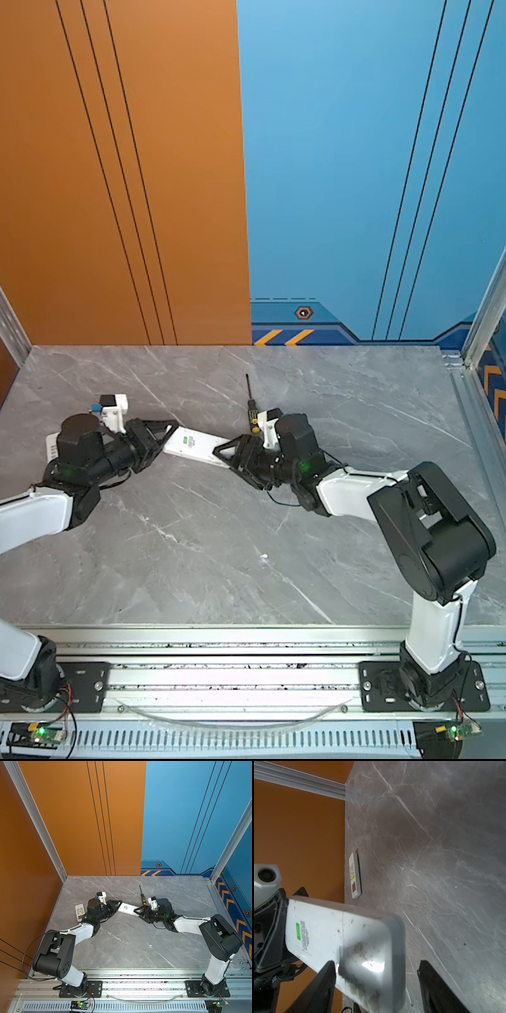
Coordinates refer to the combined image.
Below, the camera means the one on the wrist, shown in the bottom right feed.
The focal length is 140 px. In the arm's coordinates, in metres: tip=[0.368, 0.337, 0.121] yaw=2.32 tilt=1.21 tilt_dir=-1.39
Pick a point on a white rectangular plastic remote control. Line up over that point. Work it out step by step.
White rectangular plastic remote control: at (331, 934)
Going straight down, the gripper lands at: (374, 968)
Gap right in the image ≈ -0.016 m
Gap up in the image ≈ 0.020 m
Image right, in the arm's axes = (cos(yaw), sin(yaw)) = (cos(2.32), sin(2.32)) = (-0.681, 0.732)
Image up, in the arm's axes = (-sin(yaw), cos(yaw)) = (-0.732, -0.681)
Move = gap right × image right + gap up × image up = -0.016 × (-0.681, 0.732) + 0.020 × (-0.732, -0.681) = (-0.004, -0.025) m
New position = tip + move = (0.368, 0.337) + (-0.004, -0.025) = (0.364, 0.312) m
Distance to move = √((-0.004)² + (-0.025)²) = 0.025 m
Lined up before moving (within 0.02 m)? 0.025 ≥ 0.02, so no
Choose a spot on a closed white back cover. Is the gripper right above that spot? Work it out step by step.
Closed white back cover: at (371, 939)
Going straight down, the gripper lands at: (374, 968)
Gap right in the image ≈ 0.018 m, after correcting for the viewing angle (in raw pixels, the point is left of the landing spot)
Gap up in the image ≈ 0.024 m
Image right, in the arm's axes = (cos(yaw), sin(yaw)) = (cos(2.32), sin(2.32)) = (-0.681, 0.732)
Image up, in the arm's axes = (-sin(yaw), cos(yaw)) = (-0.732, -0.681)
Move = gap right × image right + gap up × image up = 0.018 × (-0.681, 0.732) + 0.024 × (-0.732, -0.681) = (-0.030, -0.003) m
New position = tip + move = (0.368, 0.337) + (-0.030, -0.003) = (0.338, 0.334) m
Distance to move = √((-0.030)² + (-0.003)²) = 0.030 m
Lined up (within 0.02 m)? 0.030 ≥ 0.02, so no
